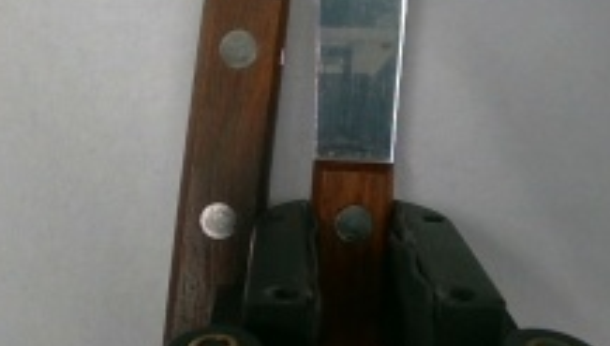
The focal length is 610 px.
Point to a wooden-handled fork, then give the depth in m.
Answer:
(234,108), 0.099 m

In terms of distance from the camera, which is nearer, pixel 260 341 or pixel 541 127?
pixel 260 341

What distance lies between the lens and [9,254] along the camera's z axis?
0.337ft

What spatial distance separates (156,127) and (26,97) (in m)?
0.022

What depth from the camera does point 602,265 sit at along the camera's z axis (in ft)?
0.359

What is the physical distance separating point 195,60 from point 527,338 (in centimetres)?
6.5

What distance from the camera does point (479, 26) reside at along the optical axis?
0.102 meters

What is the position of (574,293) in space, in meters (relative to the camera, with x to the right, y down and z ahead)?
(0.048, 0.022, 0.110)

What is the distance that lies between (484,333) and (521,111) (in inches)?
1.89

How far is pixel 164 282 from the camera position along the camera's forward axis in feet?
0.345

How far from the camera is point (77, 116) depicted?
10.1 cm

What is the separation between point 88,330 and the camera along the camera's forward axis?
105mm

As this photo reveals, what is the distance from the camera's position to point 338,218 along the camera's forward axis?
8.6cm

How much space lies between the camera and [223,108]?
9.8 centimetres

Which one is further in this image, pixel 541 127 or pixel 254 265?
pixel 541 127

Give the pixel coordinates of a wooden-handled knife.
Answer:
(364, 23)

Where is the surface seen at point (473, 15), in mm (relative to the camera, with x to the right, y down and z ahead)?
(27, -26, 102)
